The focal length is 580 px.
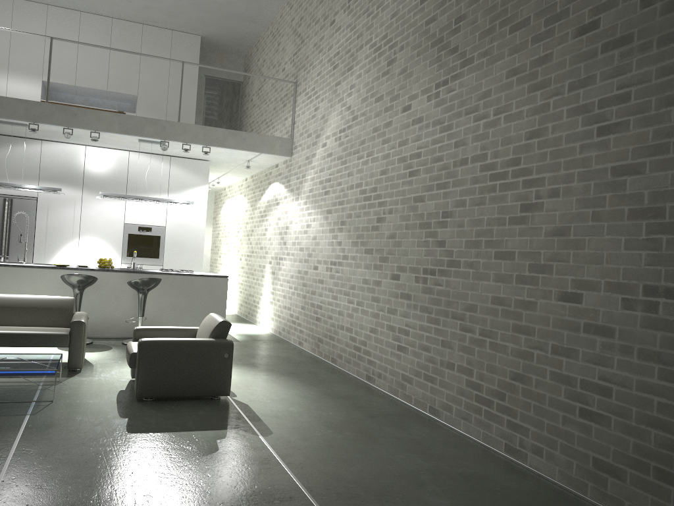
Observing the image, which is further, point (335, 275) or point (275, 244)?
point (275, 244)

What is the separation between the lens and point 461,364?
4849 mm

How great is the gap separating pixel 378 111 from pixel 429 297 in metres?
2.43

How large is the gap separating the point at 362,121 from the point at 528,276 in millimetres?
3590

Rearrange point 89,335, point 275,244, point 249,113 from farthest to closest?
point 249,113
point 275,244
point 89,335

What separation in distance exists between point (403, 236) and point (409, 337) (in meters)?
1.03

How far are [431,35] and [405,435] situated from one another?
3.72 m

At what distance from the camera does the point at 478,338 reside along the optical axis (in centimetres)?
465

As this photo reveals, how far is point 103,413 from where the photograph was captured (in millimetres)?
4641

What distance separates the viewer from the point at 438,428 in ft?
16.0

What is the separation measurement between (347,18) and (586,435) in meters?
6.13

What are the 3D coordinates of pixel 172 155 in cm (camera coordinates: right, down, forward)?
(-295, -174, 1049)

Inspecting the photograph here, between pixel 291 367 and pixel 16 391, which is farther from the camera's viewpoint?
pixel 291 367

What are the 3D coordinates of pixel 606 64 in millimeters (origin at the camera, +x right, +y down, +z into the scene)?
(1674, -1167, 3625)

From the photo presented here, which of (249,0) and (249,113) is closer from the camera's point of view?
(249,0)

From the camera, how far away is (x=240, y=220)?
1308 cm

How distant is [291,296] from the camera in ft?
30.3

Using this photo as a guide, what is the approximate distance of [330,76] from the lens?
8272mm

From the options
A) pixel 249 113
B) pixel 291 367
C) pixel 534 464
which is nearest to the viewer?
pixel 534 464

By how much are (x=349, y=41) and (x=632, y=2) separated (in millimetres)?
4681

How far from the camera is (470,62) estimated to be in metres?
5.02

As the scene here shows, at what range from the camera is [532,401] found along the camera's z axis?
4029mm

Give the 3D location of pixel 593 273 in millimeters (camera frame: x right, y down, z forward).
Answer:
(1586, 124, 3610)
